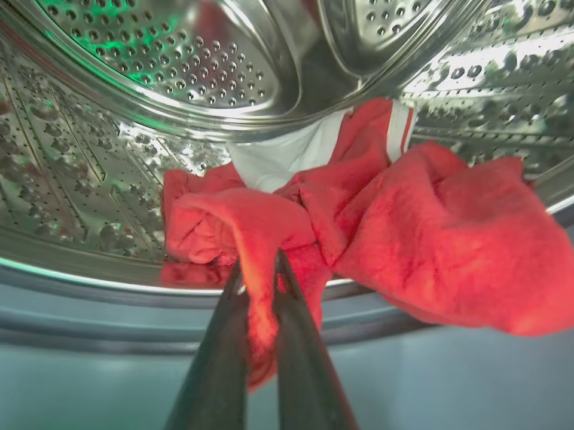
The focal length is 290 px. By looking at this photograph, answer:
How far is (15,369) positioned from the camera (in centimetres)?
10.3

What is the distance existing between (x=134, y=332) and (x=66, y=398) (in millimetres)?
36

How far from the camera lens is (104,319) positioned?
130 mm

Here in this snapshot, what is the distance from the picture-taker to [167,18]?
29.6 cm

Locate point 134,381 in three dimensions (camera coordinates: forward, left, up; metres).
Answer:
(0.118, 0.067, -0.074)

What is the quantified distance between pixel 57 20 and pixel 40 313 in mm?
307

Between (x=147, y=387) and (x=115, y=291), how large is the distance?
0.164 ft

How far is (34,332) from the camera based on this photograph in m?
0.116

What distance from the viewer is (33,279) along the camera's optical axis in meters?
0.124

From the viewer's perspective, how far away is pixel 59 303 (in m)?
0.128

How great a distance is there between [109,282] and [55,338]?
3.3 cm

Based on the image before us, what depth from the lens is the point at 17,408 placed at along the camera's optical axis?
95 millimetres

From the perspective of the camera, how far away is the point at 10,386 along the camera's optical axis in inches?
3.86

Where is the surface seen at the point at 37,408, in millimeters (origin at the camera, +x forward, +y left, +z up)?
(98, 97, -76)
